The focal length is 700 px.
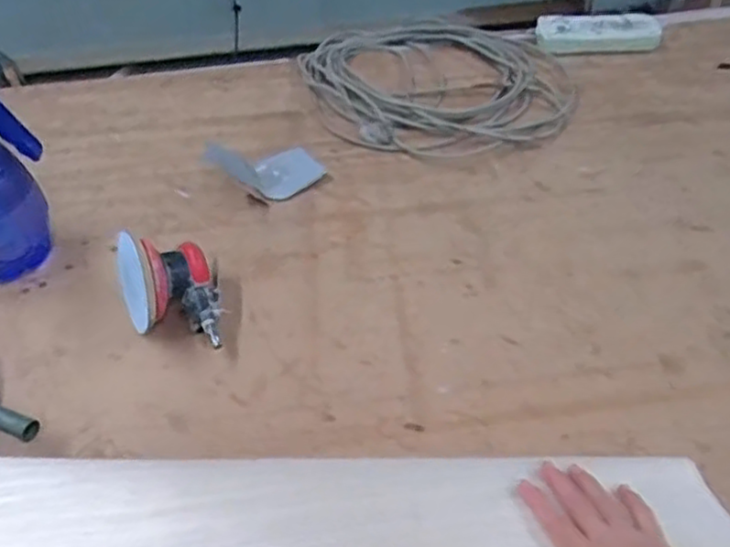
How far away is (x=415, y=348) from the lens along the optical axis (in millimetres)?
790

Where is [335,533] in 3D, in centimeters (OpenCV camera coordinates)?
(-2.3, 20.3, 54.2)

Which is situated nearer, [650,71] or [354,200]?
[354,200]

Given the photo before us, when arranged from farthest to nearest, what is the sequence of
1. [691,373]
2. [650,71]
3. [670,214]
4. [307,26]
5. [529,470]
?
1. [307,26]
2. [650,71]
3. [670,214]
4. [691,373]
5. [529,470]

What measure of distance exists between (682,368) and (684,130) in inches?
16.52

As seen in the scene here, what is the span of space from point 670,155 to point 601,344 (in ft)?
1.142

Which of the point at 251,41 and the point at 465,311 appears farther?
the point at 251,41

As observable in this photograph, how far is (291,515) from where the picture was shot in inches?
21.69

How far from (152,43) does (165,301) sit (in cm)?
202.3

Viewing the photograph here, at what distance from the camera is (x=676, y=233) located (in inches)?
33.87

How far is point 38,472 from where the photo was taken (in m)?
0.597

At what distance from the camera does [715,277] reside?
817 millimetres

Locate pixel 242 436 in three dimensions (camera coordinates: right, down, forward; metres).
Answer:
(-0.127, 0.170, 0.722)

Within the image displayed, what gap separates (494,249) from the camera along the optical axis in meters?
0.871

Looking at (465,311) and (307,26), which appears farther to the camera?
(307,26)

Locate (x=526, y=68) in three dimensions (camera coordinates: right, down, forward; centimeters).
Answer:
(26.0, -33.1, 112.1)

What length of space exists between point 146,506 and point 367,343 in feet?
0.983

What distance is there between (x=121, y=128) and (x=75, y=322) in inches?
14.97

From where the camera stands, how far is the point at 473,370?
763mm

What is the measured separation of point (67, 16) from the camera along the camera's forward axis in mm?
2466

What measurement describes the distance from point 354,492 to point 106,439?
30.1 centimetres

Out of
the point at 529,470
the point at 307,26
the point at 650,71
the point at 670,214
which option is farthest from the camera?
the point at 307,26

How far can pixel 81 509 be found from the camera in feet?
1.858
